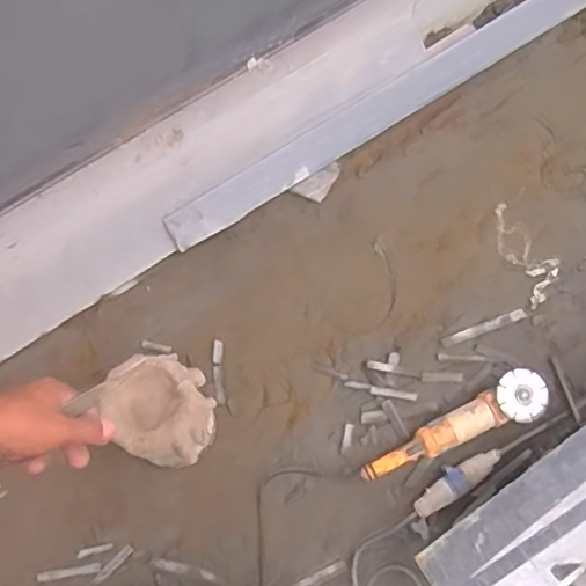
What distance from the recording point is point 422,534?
4.066 feet

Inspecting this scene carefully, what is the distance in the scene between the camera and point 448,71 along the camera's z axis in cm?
165.8

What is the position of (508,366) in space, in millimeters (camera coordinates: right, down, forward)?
(447, 152, 1332)

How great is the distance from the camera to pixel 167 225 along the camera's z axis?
4.933 ft

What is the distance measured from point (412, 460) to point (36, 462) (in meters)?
0.81

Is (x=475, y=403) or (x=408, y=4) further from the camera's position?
(x=408, y=4)

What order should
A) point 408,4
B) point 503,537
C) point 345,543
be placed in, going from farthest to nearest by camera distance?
point 408,4, point 345,543, point 503,537

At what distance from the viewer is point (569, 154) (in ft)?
5.18

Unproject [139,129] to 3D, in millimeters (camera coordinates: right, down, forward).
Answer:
(-330, -354, 1457)

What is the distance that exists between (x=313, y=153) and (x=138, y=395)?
712 mm

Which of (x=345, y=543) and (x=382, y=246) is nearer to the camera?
(x=345, y=543)

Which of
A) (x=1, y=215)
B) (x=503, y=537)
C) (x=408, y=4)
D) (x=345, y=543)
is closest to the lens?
(x=503, y=537)

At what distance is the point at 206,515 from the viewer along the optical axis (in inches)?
51.71

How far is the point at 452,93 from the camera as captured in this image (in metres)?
1.66

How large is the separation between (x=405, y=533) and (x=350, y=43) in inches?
44.09

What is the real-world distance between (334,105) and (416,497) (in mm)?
912

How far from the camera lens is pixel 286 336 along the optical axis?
1.45 m

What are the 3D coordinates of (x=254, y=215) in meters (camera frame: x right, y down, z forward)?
(-0.090, -0.180, 1.558)

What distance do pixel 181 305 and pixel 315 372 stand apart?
13.40 inches

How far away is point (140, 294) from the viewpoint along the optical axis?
4.949 ft

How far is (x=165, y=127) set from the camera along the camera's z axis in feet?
4.81

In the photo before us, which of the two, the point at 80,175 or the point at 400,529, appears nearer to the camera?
the point at 400,529

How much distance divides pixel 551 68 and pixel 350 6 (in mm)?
559
